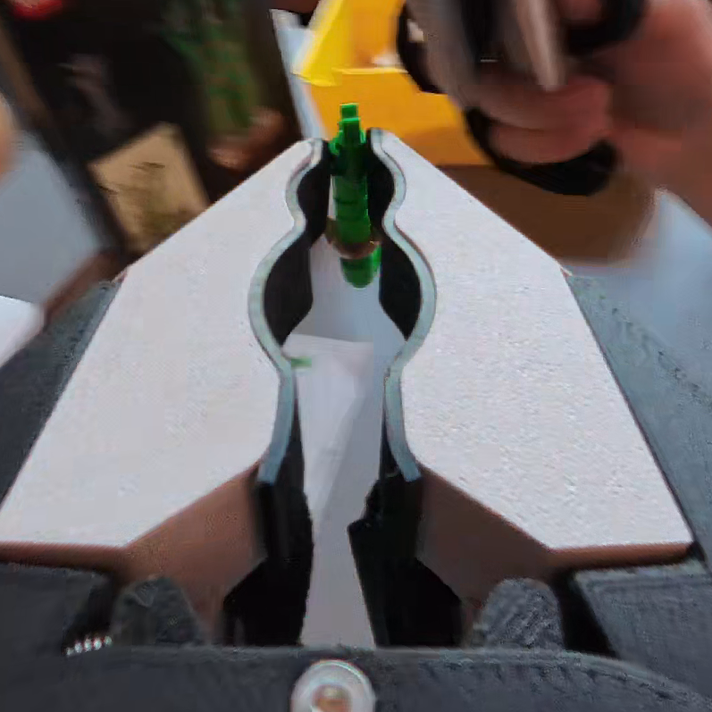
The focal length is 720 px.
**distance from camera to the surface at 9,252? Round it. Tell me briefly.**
About 62 cm.

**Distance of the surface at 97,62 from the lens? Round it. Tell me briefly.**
Its depth is about 43 cm.

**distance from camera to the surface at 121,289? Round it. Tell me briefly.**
Roughly 9 cm.

